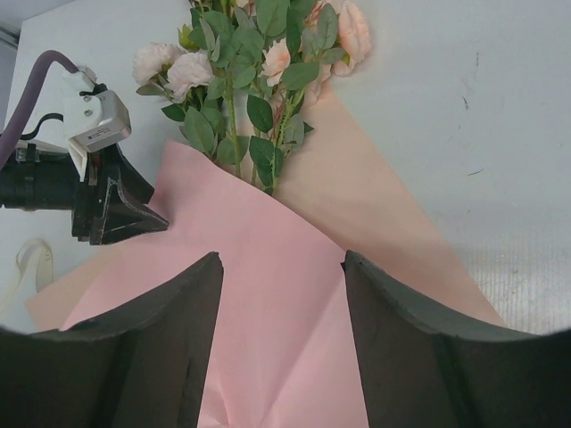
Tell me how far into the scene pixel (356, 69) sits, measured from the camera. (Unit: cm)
37.9 cm.
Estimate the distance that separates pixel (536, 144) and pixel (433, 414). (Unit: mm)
315 mm.
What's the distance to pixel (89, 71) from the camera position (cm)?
29.5 cm.
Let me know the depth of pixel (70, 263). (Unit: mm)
532 mm.
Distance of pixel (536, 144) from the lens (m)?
0.298 m.
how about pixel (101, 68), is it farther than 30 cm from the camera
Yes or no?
Yes.
